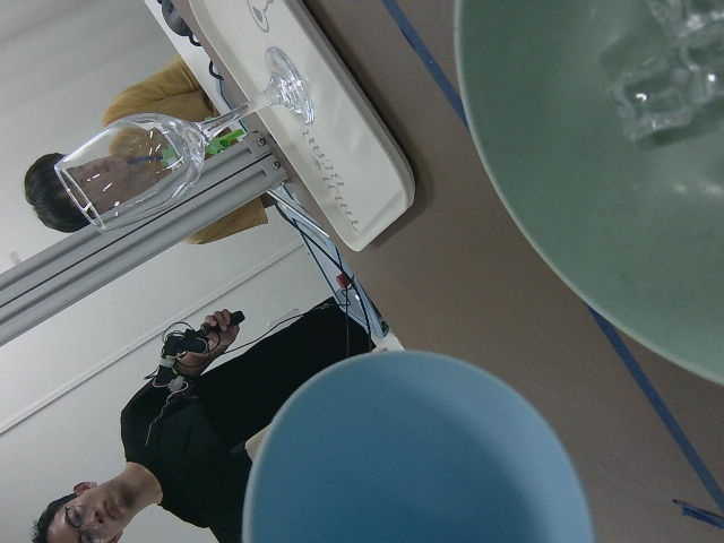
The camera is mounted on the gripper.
Prompt: If you measured from the camera, would the surface at (677, 255) or the surface at (153, 89) be closer? Answer in a sentence.
Response: Between the surface at (677, 255) and the surface at (153, 89), the one that comes first in depth is the surface at (677, 255).

Prompt: Distance between the surface at (301, 337) and the surface at (153, 89) please
Answer in a sentence.
Response: distance from the surface at (301, 337) to the surface at (153, 89) is roughly 0.812 m

Prompt: Compute the depth of the surface at (301, 337) in camera coordinates. Answer in a sentence.
Response: Relative to the camera, the surface at (301, 337) sits at a depth of 1.608 m.

Prompt: What is the distance between the camera and the surface at (511, 266)? Answer in a sentence.
Response: In this image, the depth of the surface at (511, 266) is roughly 0.314 m.

Prompt: Can you tell if the surface at (539, 284) is more than 0.24 m away from the camera? Return a boolean.
Response: True

Prompt: Tell me the distance between the surface at (677, 255) and the surface at (192, 69). Answer in a sentence.
Response: The vector from the surface at (677, 255) to the surface at (192, 69) has a length of 1.289 m.

